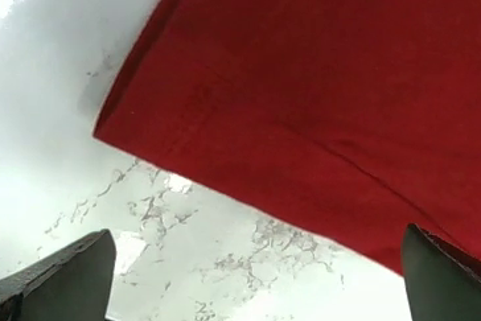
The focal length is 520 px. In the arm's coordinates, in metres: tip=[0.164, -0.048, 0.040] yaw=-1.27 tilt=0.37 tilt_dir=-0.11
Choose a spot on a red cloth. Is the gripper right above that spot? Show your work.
Red cloth: pixel (389, 44)
Going straight down, the gripper lands at: (239, 181)
Offset right in the image ≈ 0.047 m
Offset up in the image ≈ 0.047 m
Image right, in the arm's axes = (cos(yaw), sin(yaw)) = (cos(-1.27), sin(-1.27)) = (0.296, -0.955)
Image up, in the arm's axes = (-sin(yaw), cos(yaw)) = (0.955, 0.296)
Move = offset right × image right + offset up × image up = 0.047 × (0.296, -0.955) + 0.047 × (0.955, 0.296) = (0.059, -0.031) m
Goal = tip + move = (0.164, -0.048) + (0.059, -0.031) = (0.223, -0.079) m
Distance to move = √(0.059² + (-0.031)²) = 0.067 m
Lined up (within 0.02 m)? 0.067 ≥ 0.02, so no
